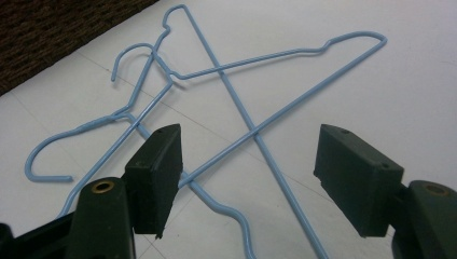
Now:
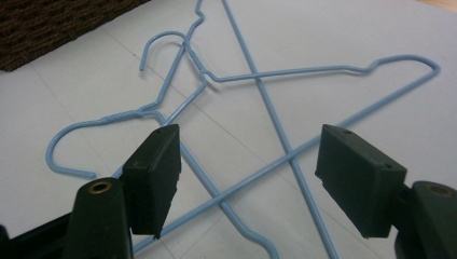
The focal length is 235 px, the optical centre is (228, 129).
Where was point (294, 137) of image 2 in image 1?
[257, 116]
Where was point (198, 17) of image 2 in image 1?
[165, 29]
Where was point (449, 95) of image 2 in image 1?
[397, 60]
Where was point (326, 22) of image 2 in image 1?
[281, 16]
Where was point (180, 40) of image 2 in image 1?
[148, 51]
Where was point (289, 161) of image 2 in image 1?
[253, 137]
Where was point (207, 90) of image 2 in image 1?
[174, 88]
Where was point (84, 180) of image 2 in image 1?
[62, 184]
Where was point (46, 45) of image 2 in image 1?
[25, 73]
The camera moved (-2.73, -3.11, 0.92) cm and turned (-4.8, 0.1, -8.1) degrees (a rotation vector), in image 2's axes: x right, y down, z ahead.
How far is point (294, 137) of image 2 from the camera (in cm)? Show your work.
Match in image 1: (257, 116)
Lens distortion: small
Corrected for the turn = (257, 116) rotated by (4.8, -0.1, 8.1) degrees = (260, 100)
Parallax in y = 100 - 137 = -37 px
Pixels from centre = 100 - 129 = -29 px
Depth = (focal length * move down - pixels from centre * move ahead) / parallax = (235 * (-3.11) - (-29) * 0.92) / (-37) = (-730.85 - (-26.68)) / (-37) = -704.17 / (-37) = 19.0 cm
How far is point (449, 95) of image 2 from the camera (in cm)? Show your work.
Match in image 1: (397, 60)
Lens distortion: small
Corrected for the turn = (397, 60) rotated by (4.8, -0.1, 8.1) degrees = (410, 64)
Parallax in x = 410 - 449 = -39 px
Pixels from centre = 410 - 228 = 182 px
Depth = (focal length * move right - pixels from centre * move ahead) / parallax = (235 * (-2.73) - 182 * 0.92) / (-39) = (-641.55 - 167.44) / (-39) = -808.99 / (-39) = 20.7 cm
